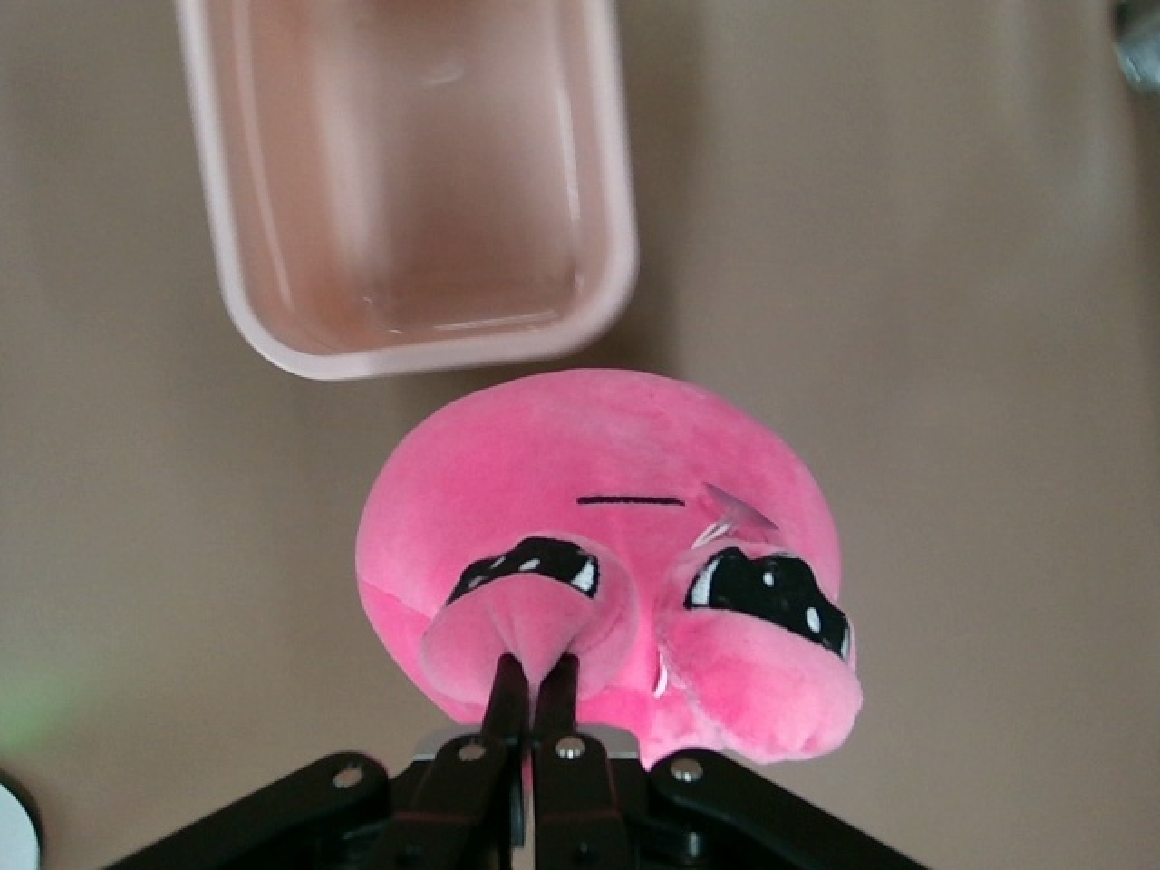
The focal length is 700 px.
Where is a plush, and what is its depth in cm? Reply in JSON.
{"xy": [602, 515], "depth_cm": 20.9}
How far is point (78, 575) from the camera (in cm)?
56.5
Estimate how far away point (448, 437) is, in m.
0.239
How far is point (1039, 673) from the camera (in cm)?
55.3
